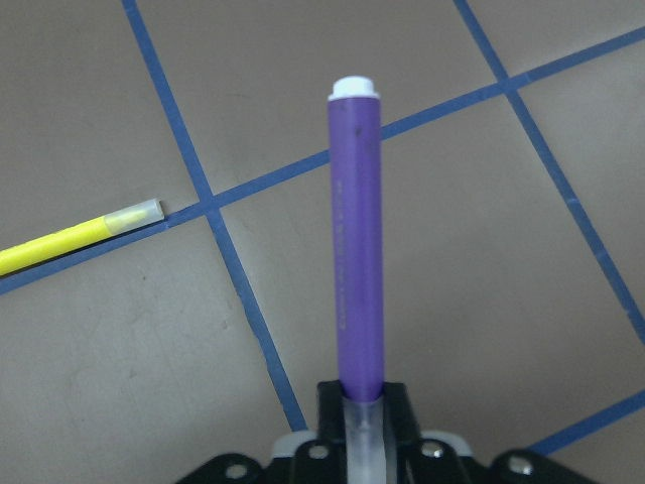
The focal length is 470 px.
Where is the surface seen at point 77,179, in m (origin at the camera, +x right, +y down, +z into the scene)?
(-0.186, -0.046, 0.346)

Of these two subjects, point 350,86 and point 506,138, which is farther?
point 506,138

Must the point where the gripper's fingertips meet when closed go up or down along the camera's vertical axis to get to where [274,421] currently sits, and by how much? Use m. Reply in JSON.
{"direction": "down", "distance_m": 0.059}

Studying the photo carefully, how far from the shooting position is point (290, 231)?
33.9 cm

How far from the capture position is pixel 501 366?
0.316m

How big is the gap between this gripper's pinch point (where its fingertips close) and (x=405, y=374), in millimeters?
161

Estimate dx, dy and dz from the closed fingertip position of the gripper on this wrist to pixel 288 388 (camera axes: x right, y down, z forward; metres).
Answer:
(-0.037, 0.039, 0.148)

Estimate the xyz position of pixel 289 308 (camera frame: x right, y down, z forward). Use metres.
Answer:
(-0.026, 0.046, 0.324)

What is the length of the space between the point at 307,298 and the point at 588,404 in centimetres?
20.1

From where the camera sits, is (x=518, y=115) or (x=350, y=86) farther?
(x=518, y=115)

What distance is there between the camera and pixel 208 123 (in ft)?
1.188

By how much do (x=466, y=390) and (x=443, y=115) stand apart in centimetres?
20.7

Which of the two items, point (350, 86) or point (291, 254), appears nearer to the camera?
point (350, 86)

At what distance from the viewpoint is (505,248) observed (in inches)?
13.37

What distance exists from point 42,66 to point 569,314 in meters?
0.446

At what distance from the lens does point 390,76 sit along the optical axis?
37.8 centimetres

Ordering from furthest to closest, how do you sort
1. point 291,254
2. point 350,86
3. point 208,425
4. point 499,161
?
point 499,161
point 291,254
point 208,425
point 350,86

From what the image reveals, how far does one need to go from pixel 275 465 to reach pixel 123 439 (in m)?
0.228

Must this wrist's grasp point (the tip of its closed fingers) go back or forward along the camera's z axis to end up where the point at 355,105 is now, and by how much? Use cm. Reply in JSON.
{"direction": "back", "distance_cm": 2.4}

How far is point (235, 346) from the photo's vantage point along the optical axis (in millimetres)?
316

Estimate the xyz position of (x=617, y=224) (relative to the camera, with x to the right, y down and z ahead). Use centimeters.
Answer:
(21.6, -1.3, 34.7)

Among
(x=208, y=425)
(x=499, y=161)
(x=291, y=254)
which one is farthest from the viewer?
(x=499, y=161)

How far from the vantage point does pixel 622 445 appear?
0.997 feet

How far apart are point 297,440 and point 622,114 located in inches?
14.95

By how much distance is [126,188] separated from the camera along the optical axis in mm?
345

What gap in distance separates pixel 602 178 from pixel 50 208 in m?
0.414

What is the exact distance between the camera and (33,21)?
0.385m
